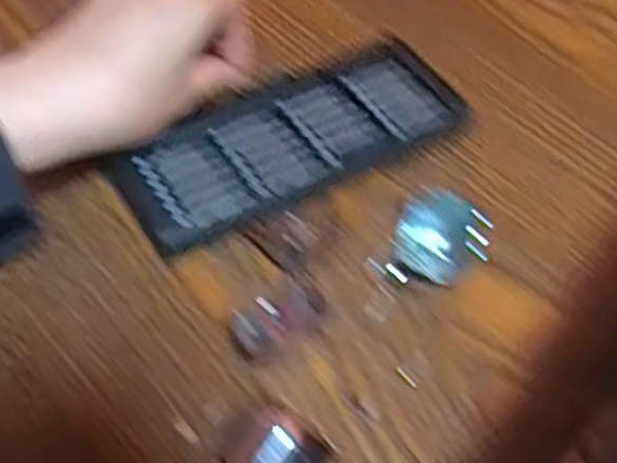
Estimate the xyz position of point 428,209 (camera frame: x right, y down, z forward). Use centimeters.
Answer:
(4.9, -0.9, 32.9)

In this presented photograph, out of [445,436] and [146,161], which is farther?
[146,161]

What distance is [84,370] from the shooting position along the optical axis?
0.289 metres

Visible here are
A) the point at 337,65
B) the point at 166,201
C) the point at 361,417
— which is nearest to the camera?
the point at 361,417

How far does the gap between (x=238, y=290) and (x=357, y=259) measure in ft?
0.165

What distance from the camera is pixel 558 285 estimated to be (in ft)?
1.065

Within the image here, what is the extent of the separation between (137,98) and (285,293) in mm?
94

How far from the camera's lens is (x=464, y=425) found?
0.287 meters

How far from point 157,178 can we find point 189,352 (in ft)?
0.235

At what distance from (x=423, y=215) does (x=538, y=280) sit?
0.175ft

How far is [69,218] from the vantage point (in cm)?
32.1

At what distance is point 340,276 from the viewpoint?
12.37 inches

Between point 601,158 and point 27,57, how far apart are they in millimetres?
254

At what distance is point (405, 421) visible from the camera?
28.5cm

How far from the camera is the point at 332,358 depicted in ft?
0.962

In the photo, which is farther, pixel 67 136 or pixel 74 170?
pixel 74 170

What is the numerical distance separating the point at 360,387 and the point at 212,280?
6.8cm

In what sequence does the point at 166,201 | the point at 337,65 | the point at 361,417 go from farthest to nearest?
the point at 337,65
the point at 166,201
the point at 361,417

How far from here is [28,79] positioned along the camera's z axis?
0.284 metres

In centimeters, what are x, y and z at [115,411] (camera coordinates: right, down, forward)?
(-6.8, 6.4, 28.1)

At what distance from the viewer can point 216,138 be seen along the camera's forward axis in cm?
33.4

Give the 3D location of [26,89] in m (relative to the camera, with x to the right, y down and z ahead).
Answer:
(-0.100, -0.050, 0.282)

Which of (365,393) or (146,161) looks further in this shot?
(146,161)
